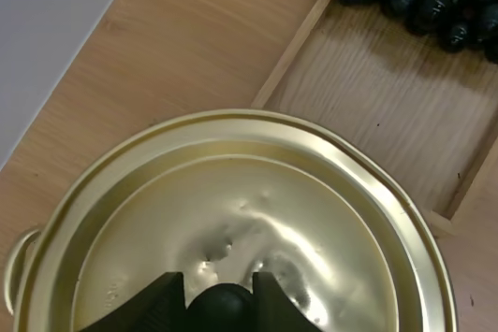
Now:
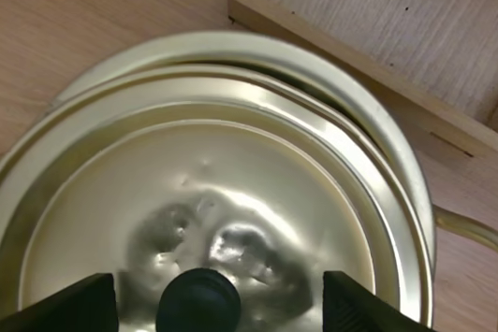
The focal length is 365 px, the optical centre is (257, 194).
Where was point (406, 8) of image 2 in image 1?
[378, 124]
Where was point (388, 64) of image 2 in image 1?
hidden
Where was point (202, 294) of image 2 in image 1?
moved
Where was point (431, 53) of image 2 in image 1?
[398, 157]
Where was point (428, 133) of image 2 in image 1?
hidden
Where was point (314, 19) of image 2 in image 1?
hidden
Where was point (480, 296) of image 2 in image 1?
out of view
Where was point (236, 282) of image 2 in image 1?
hidden
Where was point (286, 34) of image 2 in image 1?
hidden
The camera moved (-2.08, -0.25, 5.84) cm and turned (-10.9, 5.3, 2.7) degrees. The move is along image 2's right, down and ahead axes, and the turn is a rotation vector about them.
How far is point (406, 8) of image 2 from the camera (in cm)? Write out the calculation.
In image 1: (378, 124)
Lens distortion: small
With the camera's turn undone = (378, 124) rotated by (10.9, -5.3, -2.7) degrees = (342, 46)
Disparity in x = 342 − 406 = -64 px
Pixels from centre = 342 − 257 = 85 px
Depth = (focal length × move right − pixels from centre × move ahead) / disparity = (365 × (-2.08) − 85 × 5.84) / (-64) = (-759.2 − 496.4) / (-64) = -1255.6 / (-64) = 19.6 cm
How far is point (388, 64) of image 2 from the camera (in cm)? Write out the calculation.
In image 1: hidden, so can't triangulate
Estimated depth ≈ 19.4 cm
